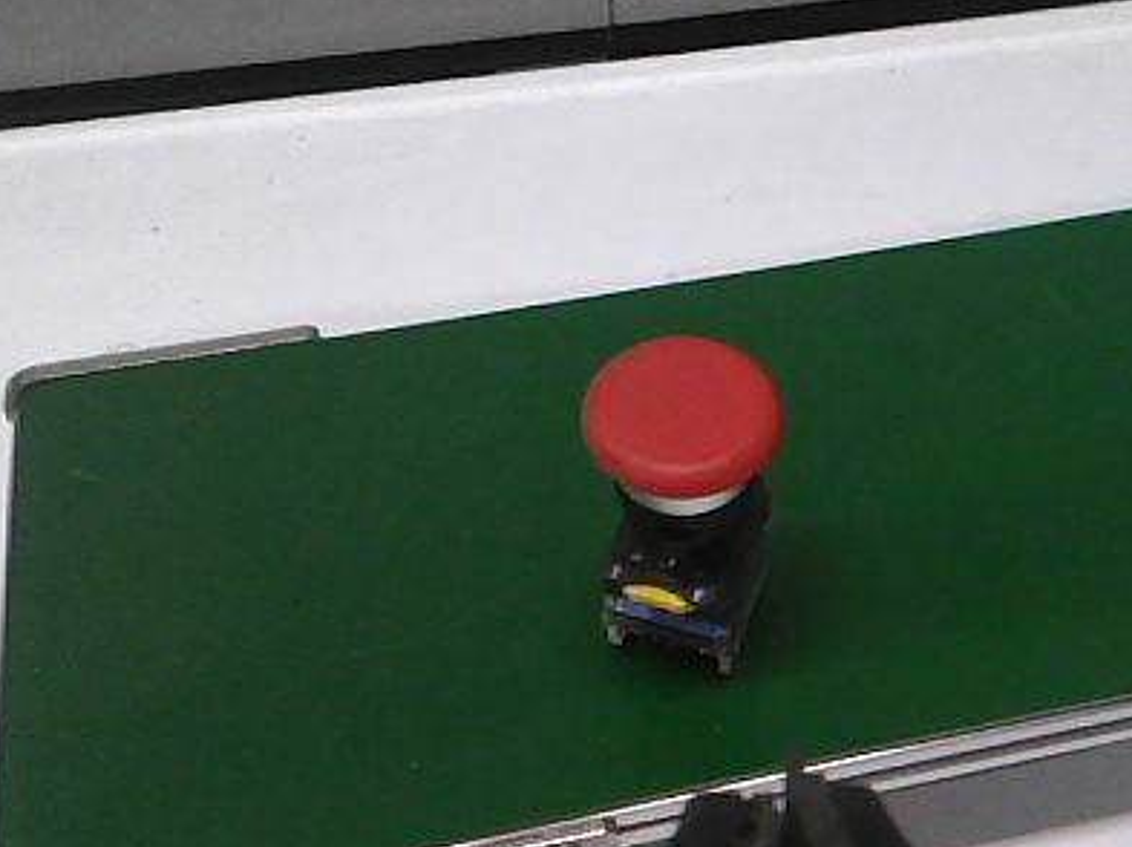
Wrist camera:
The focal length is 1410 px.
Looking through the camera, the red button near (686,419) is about 10 in away.
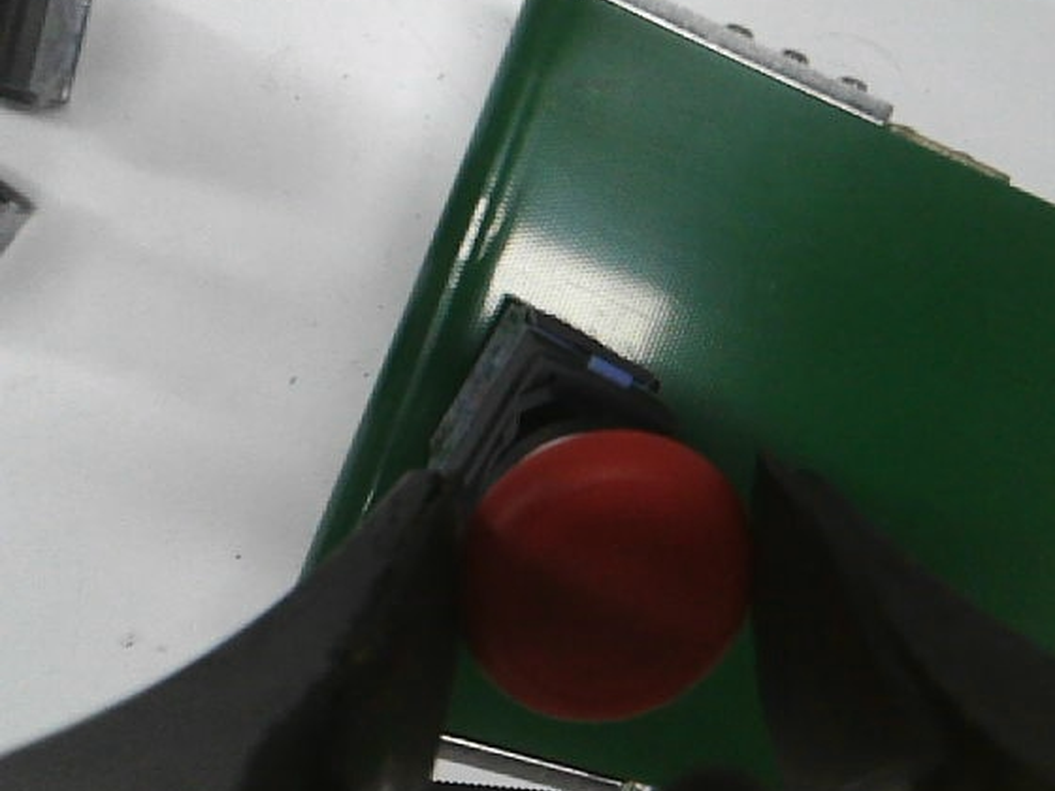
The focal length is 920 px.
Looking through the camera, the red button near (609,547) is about 5 in away.
